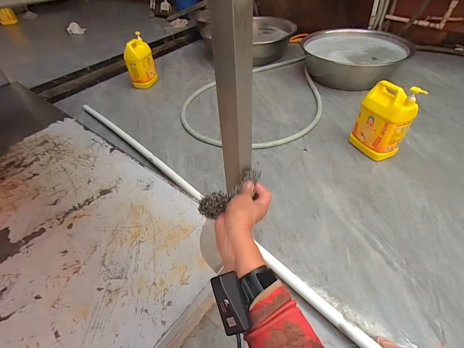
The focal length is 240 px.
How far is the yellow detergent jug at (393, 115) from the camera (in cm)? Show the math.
Opposite edges: (413, 86), (375, 161)
Real size ≈ 35.4 cm
Size in pixels = sqrt((413 - 375)^2 + (161 - 86)^2) = 84 px
Depth = focal length * real size / size in pixels = 240 * 35.4 / 84 = 101.1 cm
